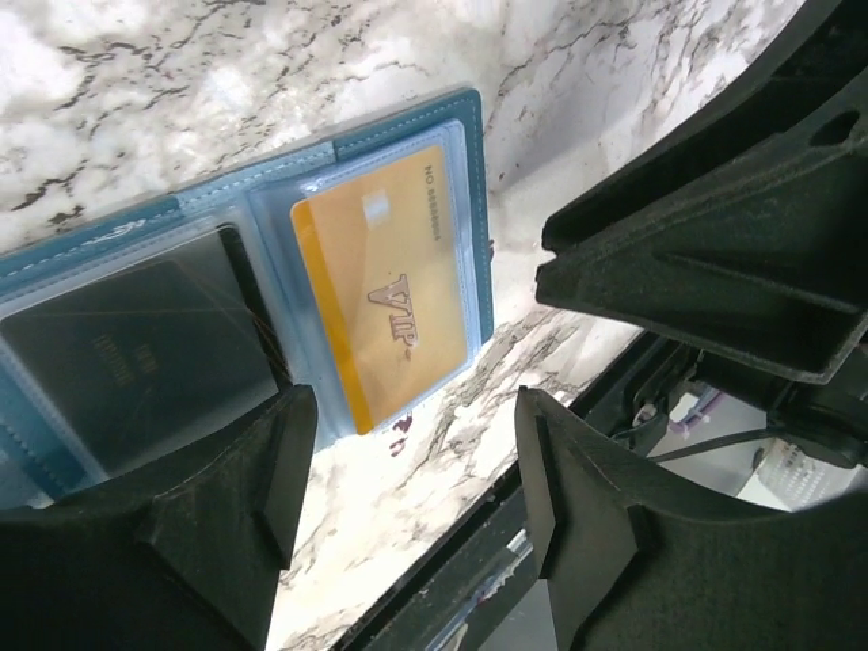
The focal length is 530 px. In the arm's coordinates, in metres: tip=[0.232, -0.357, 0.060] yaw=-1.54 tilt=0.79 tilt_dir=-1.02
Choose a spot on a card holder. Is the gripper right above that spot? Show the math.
Card holder: at (323, 265)
Going straight down, the gripper lands at: (351, 354)
Error right in the image ≈ -0.006 m
Error up in the image ≈ 0.032 m
Image right, in the arm's axes = (cos(yaw), sin(yaw)) = (cos(-1.54), sin(-1.54)) = (0.031, -1.000)
Image up, in the arm's axes = (-sin(yaw), cos(yaw)) = (1.000, 0.031)
Move = error right * image right + error up * image up = -0.006 * (0.031, -1.000) + 0.032 * (1.000, 0.031) = (0.032, 0.007) m
Target = tip + move = (0.232, -0.357) + (0.032, 0.007) = (0.264, -0.350) m
Distance to move = sqrt(0.032^2 + 0.007^2) = 0.033 m
Lined up (within 0.02 m)? 0.033 >= 0.02, so no
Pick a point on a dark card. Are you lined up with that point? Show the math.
Dark card: at (155, 353)
Going straight down, the gripper lands at: (351, 354)
Error right in the image ≈ -0.053 m
Error up in the image ≈ 0.021 m
Image right, in the arm's axes = (cos(yaw), sin(yaw)) = (cos(-1.54), sin(-1.54)) = (0.031, -1.000)
Image up, in the arm's axes = (-sin(yaw), cos(yaw)) = (1.000, 0.031)
Move = error right * image right + error up * image up = -0.053 * (0.031, -1.000) + 0.021 * (1.000, 0.031) = (0.019, 0.054) m
Target = tip + move = (0.232, -0.357) + (0.019, 0.054) = (0.251, -0.303) m
Distance to move = sqrt(0.019^2 + 0.054^2) = 0.057 m
Lined up (within 0.02 m)? 0.057 >= 0.02, so no
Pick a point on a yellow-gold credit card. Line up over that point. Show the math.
Yellow-gold credit card: at (375, 233)
Going straight down, the gripper lands at: (351, 354)
Error right in the image ≈ 0.012 m
Error up in the image ≈ 0.038 m
Image right, in the arm's axes = (cos(yaw), sin(yaw)) = (cos(-1.54), sin(-1.54)) = (0.031, -1.000)
Image up, in the arm's axes = (-sin(yaw), cos(yaw)) = (1.000, 0.031)
Move = error right * image right + error up * image up = 0.012 * (0.031, -1.000) + 0.038 * (1.000, 0.031) = (0.038, -0.011) m
Target = tip + move = (0.232, -0.357) + (0.038, -0.011) = (0.270, -0.368) m
Distance to move = sqrt(0.038^2 + (-0.011)^2) = 0.040 m
Lined up before moving (within 0.02 m)? 0.040 >= 0.02, so no
